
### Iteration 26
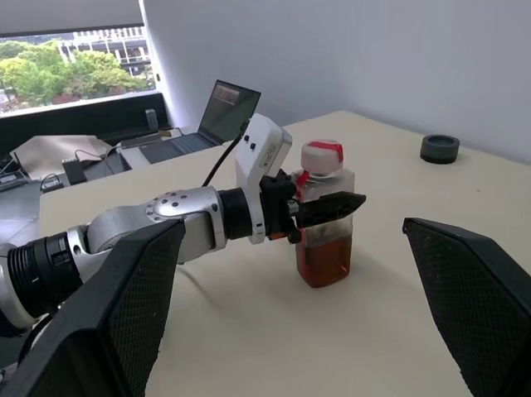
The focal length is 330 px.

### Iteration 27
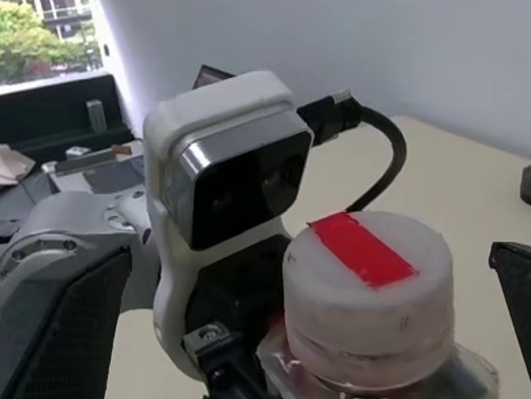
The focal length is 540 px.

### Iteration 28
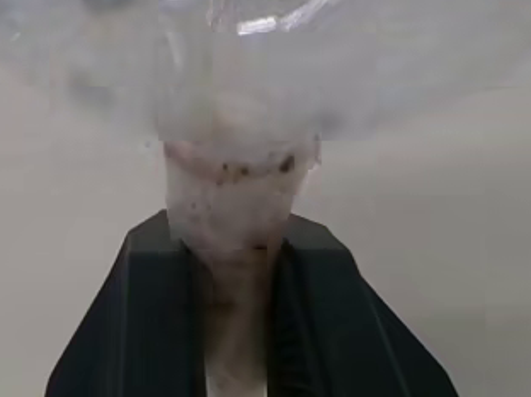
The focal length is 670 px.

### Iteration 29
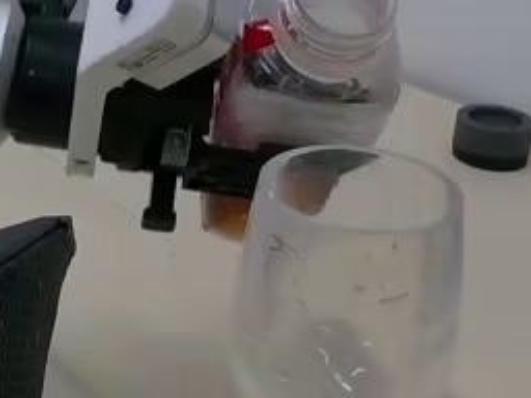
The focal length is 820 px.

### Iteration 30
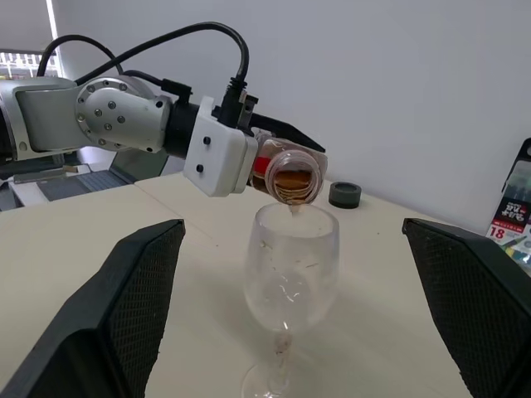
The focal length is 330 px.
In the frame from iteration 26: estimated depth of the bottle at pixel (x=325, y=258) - 343 millimeters
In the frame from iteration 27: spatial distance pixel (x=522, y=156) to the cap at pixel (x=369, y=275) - 781 millimeters
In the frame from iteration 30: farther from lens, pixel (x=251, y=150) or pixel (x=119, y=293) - pixel (x=251, y=150)
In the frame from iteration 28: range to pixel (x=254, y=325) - 84 millimeters
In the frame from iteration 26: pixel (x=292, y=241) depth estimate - 320 millimeters
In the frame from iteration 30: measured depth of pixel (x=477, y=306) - 69 millimeters
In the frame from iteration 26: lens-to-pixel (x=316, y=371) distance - 281 millimeters
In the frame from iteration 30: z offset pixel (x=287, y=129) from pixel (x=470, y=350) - 192 millimeters
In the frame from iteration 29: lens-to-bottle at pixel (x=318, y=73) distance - 279 millimeters
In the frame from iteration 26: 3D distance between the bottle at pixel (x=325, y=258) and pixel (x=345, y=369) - 105 millimeters
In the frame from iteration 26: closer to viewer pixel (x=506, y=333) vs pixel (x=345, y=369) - pixel (x=506, y=333)
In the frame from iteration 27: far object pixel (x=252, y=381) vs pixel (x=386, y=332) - pixel (x=252, y=381)
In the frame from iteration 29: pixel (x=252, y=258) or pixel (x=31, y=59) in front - pixel (x=252, y=258)
